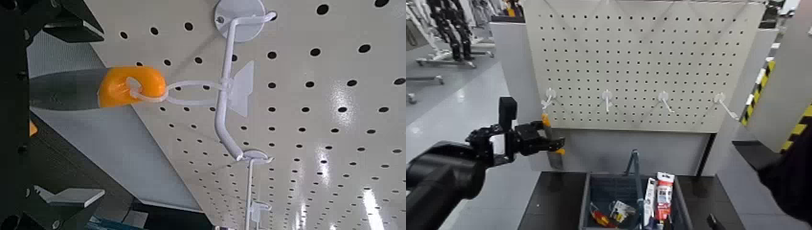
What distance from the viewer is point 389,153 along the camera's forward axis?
7.97 inches

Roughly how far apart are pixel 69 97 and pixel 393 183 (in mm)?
333

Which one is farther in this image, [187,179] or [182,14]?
[187,179]

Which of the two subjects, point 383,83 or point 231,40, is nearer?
point 231,40

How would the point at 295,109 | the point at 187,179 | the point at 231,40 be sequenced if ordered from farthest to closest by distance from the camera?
1. the point at 187,179
2. the point at 295,109
3. the point at 231,40

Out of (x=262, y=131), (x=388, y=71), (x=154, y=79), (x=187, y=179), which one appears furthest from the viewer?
(x=187, y=179)

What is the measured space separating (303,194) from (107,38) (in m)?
0.33

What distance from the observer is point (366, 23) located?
0.405 feet

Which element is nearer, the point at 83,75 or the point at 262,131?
the point at 83,75

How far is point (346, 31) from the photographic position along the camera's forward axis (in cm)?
12.9

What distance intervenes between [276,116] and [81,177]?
0.47 metres

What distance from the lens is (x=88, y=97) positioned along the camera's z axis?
0.356ft

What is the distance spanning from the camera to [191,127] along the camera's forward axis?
243mm

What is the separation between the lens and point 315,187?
11.34 inches

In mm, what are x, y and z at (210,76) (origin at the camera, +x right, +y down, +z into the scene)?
(6, -35, 181)

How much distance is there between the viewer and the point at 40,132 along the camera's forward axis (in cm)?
39.1

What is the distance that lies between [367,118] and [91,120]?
367mm

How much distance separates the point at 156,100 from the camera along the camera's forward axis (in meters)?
0.10

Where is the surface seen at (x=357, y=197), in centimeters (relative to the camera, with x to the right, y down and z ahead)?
(21.0, 10.9, 28.2)

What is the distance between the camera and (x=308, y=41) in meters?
0.14

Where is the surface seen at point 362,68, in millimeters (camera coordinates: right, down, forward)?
(111, -34, 145)

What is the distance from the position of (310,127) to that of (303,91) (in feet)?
0.16

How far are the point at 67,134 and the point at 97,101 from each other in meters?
0.38
